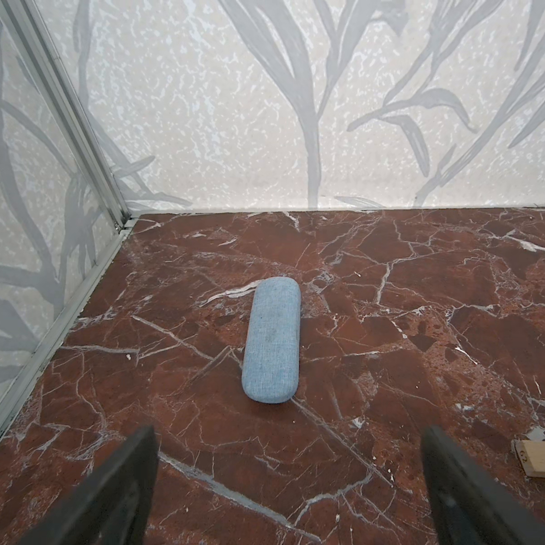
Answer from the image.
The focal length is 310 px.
Input: Quick sanity check: is the grey-blue fabric case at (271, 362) closer than 20 inches to the end effector tips?
Output: yes
